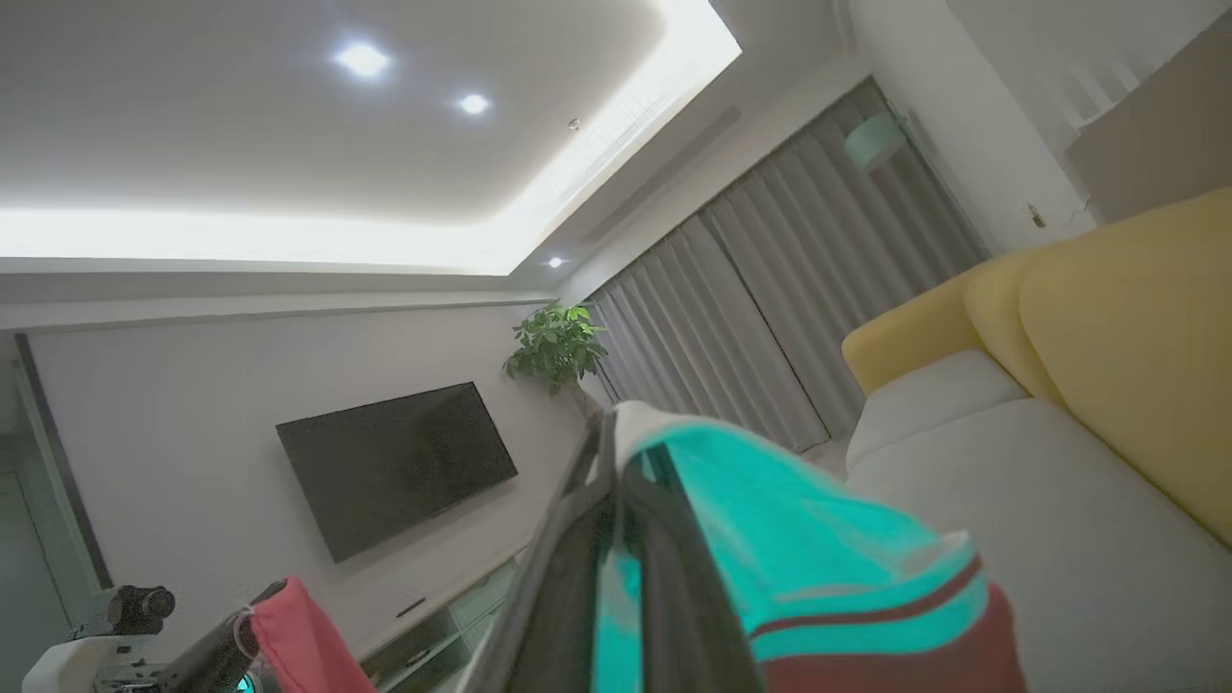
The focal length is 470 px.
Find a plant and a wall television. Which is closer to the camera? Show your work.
Plant: at (553, 347), depth ≈ 377.6 cm
Wall television: at (398, 463), depth ≈ 265.1 cm
Comparison: 265.1 < 377.6
Answer: wall television
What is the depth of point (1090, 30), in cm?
115.3
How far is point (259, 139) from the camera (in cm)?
213.6
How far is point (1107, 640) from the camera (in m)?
0.455
